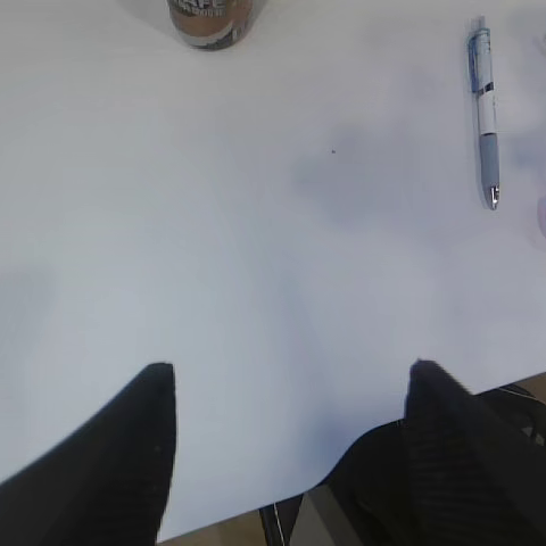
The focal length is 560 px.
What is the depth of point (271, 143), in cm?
40.2
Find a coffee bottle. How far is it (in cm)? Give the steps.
Location: (208, 23)
Edge pixels: (175, 25), (246, 25)
Size in pixels = 246 − 175 = 71 px
Real size ≈ 4.8 cm
Distance = focal length × real size / size in pixels = 560 × 4.8 / 71 = 37.9 cm
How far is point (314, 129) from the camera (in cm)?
40.7
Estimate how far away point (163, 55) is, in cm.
40.4
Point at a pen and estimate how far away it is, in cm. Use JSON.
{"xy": [479, 44], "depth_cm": 42.0}
